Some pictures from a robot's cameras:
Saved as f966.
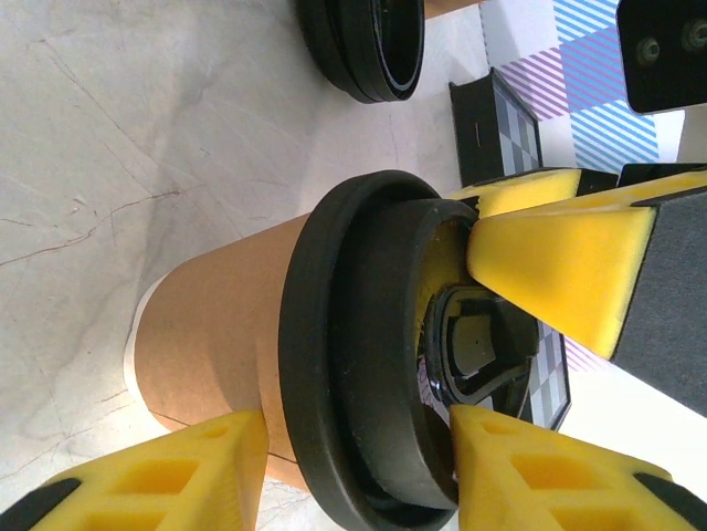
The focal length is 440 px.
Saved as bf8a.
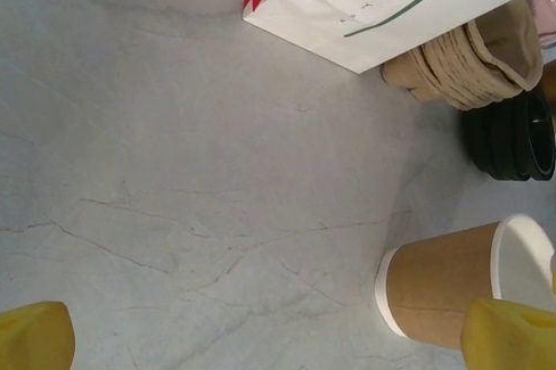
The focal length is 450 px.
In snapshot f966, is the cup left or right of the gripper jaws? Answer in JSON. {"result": "left"}
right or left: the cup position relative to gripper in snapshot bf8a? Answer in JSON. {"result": "right"}
